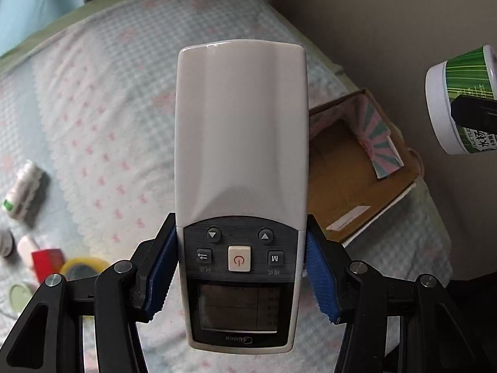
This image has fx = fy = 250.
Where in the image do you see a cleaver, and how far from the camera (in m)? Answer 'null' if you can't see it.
null

Give the pixel coordinates of the cardboard box. Answer 'null' if you can't see it.
[360, 179]

Tell me if the air-conditioner remote would slide into a 0.029m opening without touching the sides. Answer 'null' if you can't see it.
no

